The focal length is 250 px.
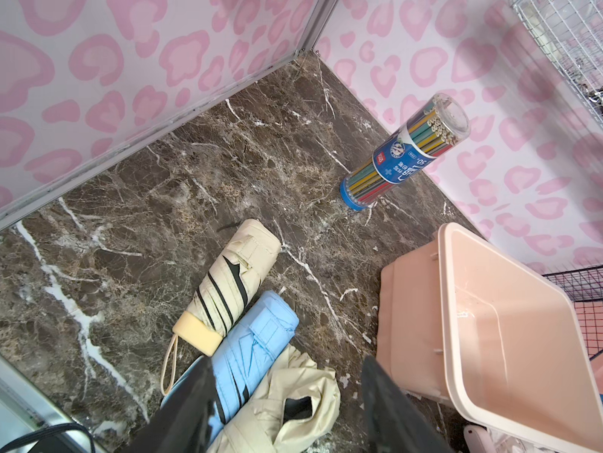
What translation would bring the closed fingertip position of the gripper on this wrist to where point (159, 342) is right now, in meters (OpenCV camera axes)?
(-0.154, 0.072, 0.181)

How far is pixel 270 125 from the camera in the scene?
464 millimetres

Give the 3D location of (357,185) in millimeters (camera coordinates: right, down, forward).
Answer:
(97, -68, 451)

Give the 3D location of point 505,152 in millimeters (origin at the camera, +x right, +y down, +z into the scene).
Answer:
(433, -148, 566)

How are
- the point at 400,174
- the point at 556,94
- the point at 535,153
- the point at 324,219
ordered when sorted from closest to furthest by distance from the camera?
the point at 400,174 < the point at 324,219 < the point at 556,94 < the point at 535,153

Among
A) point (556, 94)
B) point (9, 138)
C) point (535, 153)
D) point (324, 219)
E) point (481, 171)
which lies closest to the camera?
point (9, 138)

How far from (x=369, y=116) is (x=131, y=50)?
0.494m

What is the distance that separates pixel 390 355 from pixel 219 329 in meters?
0.238

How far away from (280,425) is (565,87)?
2.187ft

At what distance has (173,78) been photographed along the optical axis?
36.9 centimetres

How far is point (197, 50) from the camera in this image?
0.371 m

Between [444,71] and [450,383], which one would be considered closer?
[450,383]

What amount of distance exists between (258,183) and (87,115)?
0.230 metres

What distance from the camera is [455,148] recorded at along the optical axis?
1.998 ft

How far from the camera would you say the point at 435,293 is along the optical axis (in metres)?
0.323

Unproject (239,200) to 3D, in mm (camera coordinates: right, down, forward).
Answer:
(-95, -37, 382)

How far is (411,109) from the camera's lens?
23.76 inches

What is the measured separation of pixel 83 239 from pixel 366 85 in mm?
625

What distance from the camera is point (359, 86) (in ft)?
2.050

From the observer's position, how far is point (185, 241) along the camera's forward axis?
0.325 metres

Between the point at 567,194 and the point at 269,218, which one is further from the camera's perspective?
the point at 567,194

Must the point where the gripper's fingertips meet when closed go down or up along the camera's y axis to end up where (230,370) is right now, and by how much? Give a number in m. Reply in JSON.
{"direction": "down", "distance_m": 0.094}

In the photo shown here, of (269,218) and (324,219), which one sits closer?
(269,218)

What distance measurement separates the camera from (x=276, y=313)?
30.4cm

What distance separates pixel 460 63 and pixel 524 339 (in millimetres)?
486

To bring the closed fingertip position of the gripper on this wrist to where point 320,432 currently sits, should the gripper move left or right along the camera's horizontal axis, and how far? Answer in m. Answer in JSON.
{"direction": "right", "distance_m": 0.023}

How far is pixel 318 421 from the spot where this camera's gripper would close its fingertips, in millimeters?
187
